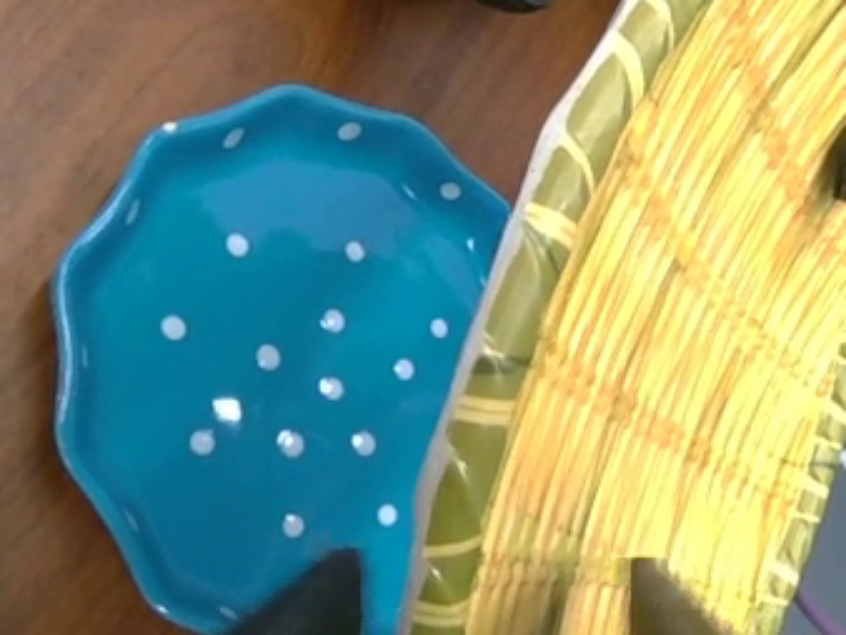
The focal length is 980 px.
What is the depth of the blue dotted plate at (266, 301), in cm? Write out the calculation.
Actual size: about 17.9 cm
Opposite edges: (180, 624), (322, 92)
Size in the image = sqrt((322 - 180)^2 + (624 - 92)^2) = 551 px
Distance = focal length * actual size / size in the image = 980 * 17.9 / 551 = 31.8 cm
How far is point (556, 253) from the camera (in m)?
0.096
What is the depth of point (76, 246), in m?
0.270
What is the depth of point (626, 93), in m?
0.100
